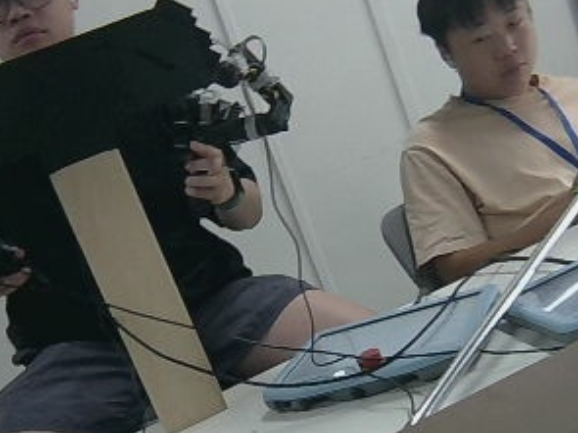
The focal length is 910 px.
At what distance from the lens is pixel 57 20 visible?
1.369 m

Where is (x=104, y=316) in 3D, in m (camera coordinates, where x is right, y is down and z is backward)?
(-0.256, 0.140, -1.277)

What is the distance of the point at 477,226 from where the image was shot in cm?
151.6

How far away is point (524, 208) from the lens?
58.59 inches

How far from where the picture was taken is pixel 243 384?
4.239 feet

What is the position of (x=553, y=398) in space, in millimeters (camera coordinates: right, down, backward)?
(186, 128, -624)

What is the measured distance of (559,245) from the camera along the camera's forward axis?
3.929 feet

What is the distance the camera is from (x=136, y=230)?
45.17 inches

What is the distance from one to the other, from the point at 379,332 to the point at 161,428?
34.9cm

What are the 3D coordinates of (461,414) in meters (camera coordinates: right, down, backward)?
(0.129, 0.148, -0.668)

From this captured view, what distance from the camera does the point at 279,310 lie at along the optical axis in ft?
4.654

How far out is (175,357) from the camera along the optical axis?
1171 mm

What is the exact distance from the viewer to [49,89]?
1143 millimetres
